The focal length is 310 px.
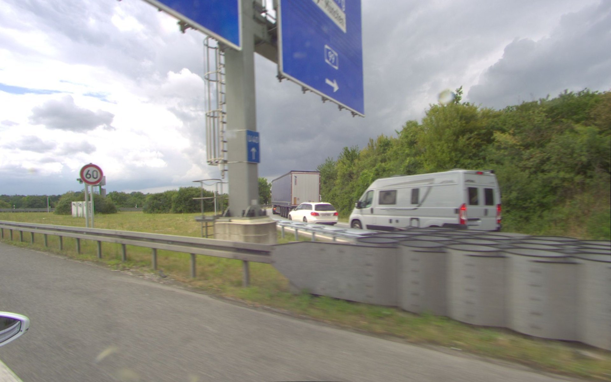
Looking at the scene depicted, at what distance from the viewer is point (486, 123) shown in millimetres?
21055

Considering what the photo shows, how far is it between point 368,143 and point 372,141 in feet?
1.86

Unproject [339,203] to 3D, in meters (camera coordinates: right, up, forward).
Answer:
(3.76, -0.75, 35.23)

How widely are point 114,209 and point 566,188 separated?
56.6 meters

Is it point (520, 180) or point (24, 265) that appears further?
point (520, 180)

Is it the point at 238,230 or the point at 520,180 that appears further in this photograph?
the point at 520,180

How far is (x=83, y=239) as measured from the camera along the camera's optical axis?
33.3 ft

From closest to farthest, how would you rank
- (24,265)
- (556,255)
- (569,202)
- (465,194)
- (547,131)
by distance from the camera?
1. (556,255)
2. (24,265)
3. (465,194)
4. (569,202)
5. (547,131)

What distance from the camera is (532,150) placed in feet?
57.3

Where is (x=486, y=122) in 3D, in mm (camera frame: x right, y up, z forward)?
(12274, 4899, 21288)

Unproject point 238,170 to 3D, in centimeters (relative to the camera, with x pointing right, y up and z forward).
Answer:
(-196, 74, 906)

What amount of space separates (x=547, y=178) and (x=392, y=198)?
8.51 meters

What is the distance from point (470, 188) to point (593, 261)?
6810 mm

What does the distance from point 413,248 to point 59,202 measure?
5841 cm

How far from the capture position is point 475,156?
20985mm

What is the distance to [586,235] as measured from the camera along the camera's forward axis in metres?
13.4

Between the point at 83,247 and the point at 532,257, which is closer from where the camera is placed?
the point at 532,257

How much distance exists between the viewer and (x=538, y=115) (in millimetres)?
18583

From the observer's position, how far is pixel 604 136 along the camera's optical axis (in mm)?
16083

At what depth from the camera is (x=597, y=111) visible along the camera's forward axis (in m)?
16.5

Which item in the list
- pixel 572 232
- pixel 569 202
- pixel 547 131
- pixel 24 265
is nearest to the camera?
pixel 24 265

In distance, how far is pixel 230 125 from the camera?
9.18 m

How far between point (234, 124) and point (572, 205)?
16.5 m
